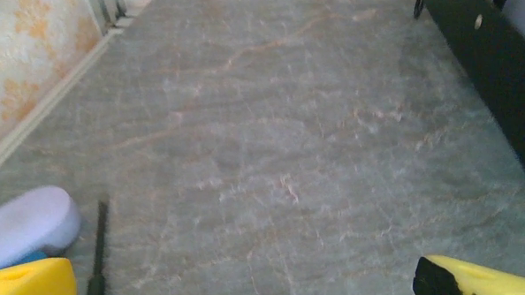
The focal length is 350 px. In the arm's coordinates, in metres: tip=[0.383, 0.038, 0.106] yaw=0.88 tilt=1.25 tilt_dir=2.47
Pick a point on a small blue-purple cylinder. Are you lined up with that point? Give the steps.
Small blue-purple cylinder: pixel (22, 225)
Going straight down, the gripper lands: below the image
Error right in the image ≈ -0.129 m
Error up in the image ≈ 0.066 m
Image right, in the arm's axes = (cos(yaw), sin(yaw)) = (cos(0.88), sin(0.88)) = (0.637, 0.771)
Image up, in the arm's axes = (-sin(yaw), cos(yaw)) = (-0.771, 0.637)
Move = error right × image right + error up × image up = -0.129 × (0.637, 0.771) + 0.066 × (-0.771, 0.637) = (-0.133, -0.057) m
Target = tip + move = (0.383, 0.038) + (-0.133, -0.057) = (0.250, -0.019) m
Distance to move = √((-0.133)² + (-0.057)²) = 0.145 m
Lined up (within 0.02 m)? 0.145 ≥ 0.02, so no
